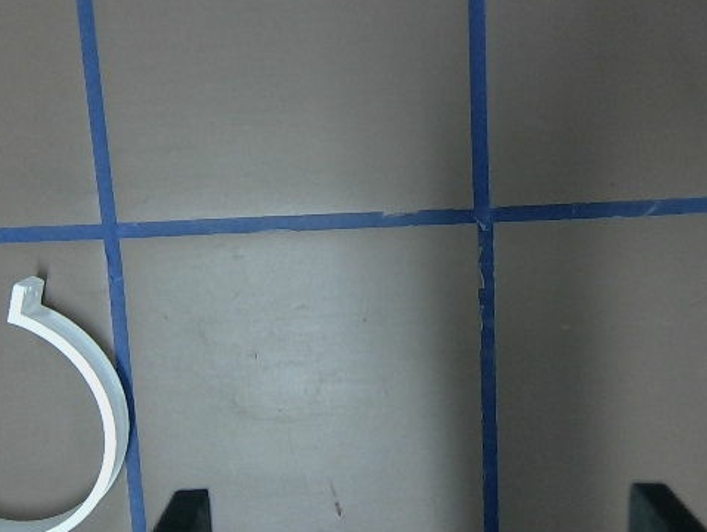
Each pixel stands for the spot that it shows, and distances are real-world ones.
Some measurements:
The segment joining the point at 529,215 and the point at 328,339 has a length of 15.1 centimeters.
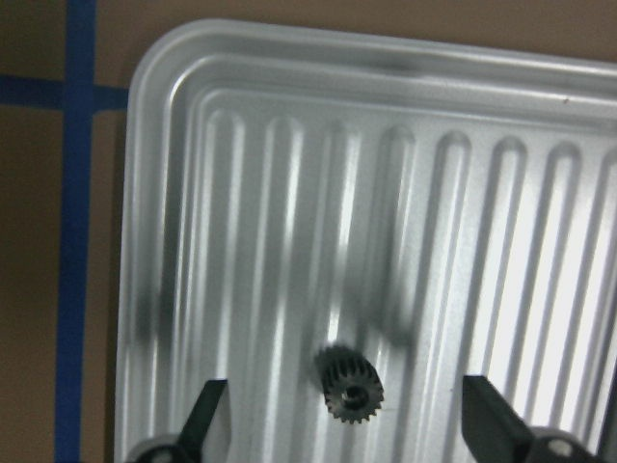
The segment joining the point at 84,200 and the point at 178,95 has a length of 5.0 centimeters.
